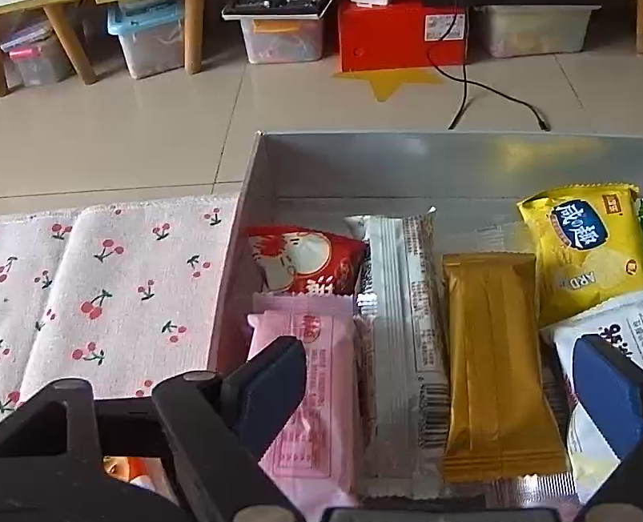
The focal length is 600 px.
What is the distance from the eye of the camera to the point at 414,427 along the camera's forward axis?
0.20 m

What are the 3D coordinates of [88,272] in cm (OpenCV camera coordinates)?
(-12.6, 0.8, 30.3)

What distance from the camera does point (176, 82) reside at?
105.3cm

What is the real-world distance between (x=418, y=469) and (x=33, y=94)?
116.5cm

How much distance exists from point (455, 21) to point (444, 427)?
0.89 meters

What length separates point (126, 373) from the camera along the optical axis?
262 millimetres

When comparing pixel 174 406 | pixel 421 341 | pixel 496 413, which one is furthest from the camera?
pixel 421 341

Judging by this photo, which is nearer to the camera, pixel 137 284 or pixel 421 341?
pixel 421 341

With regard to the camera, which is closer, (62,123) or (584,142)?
(584,142)

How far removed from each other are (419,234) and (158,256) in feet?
0.46

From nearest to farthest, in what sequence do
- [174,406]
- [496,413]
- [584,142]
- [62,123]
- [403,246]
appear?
1. [174,406]
2. [496,413]
3. [403,246]
4. [584,142]
5. [62,123]

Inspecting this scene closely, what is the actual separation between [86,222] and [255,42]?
788 mm

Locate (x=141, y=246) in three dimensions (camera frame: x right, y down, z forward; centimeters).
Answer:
(-9.8, -0.6, 31.3)

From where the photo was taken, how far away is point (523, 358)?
0.21 m

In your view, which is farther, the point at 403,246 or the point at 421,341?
the point at 403,246

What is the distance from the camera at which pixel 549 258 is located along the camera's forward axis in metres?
0.26

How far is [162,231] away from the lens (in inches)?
12.59

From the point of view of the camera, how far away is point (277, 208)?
0.31 m

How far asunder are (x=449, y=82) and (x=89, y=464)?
98.8cm

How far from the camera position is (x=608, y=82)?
0.95m

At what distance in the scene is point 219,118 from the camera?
3.160 ft

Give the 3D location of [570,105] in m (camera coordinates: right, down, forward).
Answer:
(0.412, -0.260, 0.912)

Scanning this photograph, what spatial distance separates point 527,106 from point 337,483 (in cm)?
88.1
